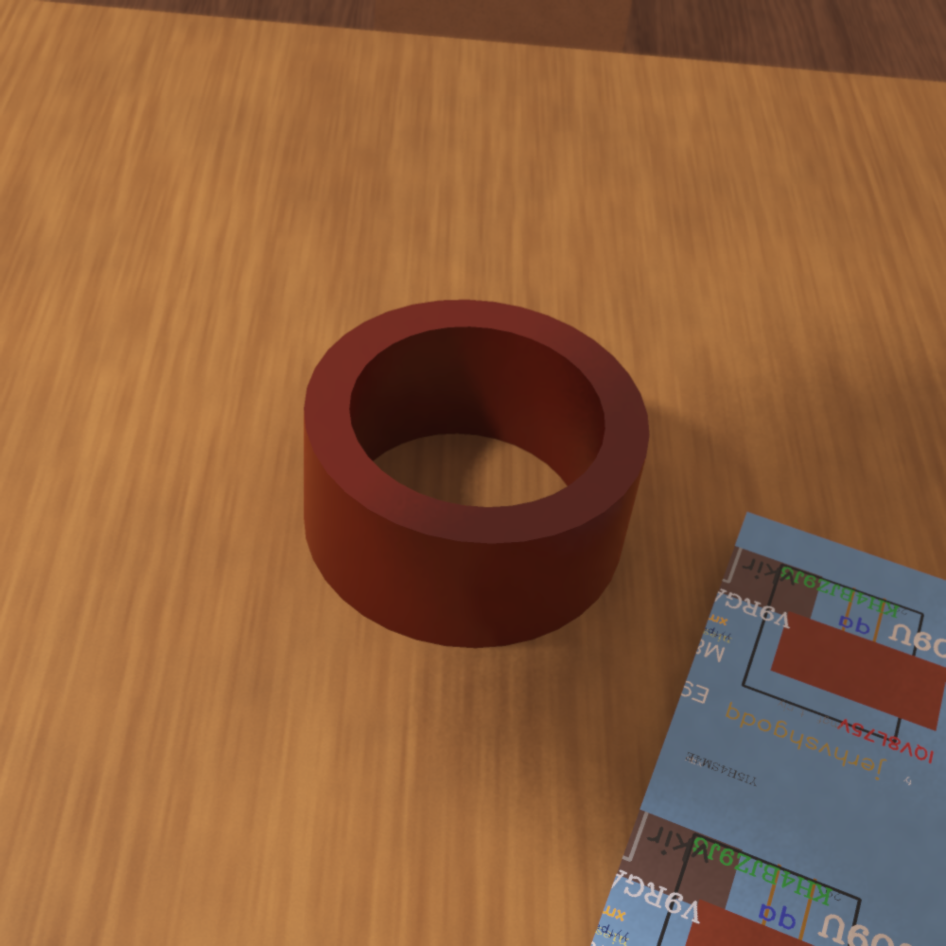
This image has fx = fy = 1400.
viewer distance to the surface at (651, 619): 427 mm
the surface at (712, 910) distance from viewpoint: 349 mm
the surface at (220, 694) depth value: 394 mm
